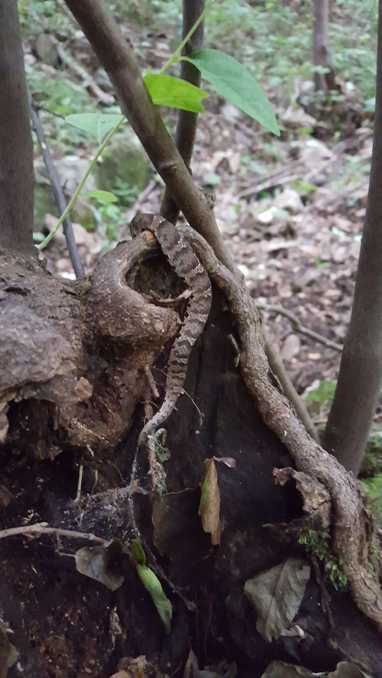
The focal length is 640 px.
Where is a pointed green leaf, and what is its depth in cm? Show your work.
Location: (235, 85)
Edges: (197, 50), (279, 131)
Span in pixels = √((279 − 197)² + (131 − 50)²) = 115 px
Real span ≈ 9.6 cm
Distance from the camera = focal length × real span ÷ span in pixels = 640 × 9.6 ÷ 115 = 53.4 cm
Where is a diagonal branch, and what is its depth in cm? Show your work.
Location: (56, 190)
Edges: (29, 95), (81, 277)
Span in pixels = √((81 − 29)² + (277 − 95)²) = 189 px
Real span ≈ 22.8 cm
Distance from the camera = focal length × real span ÷ span in pixels = 640 × 22.8 ÷ 189 = 77.2 cm
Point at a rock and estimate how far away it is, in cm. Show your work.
Location: (121, 169)
Edges: (96, 184), (144, 157)
Span in pixels = √((144 − 96)² + (184 − 157)²) = 55 px
Real span ≈ 14.5 cm
Distance from the camera = focal length × real span ÷ span in pixels = 640 × 14.5 ÷ 55 = 168.7 cm
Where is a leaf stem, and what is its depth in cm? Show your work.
Location: (79, 186)
Edges: (40, 249), (123, 117)
Span in pixels = √((123 − 40)² + (249 − 117)²) = 156 px
Real span ≈ 15.5 cm
Distance from the camera = focal length × real span ÷ span in pixels = 640 × 15.5 ÷ 156 = 63.6 cm
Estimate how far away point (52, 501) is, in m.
0.584
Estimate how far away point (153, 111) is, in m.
0.557
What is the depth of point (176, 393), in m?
0.609
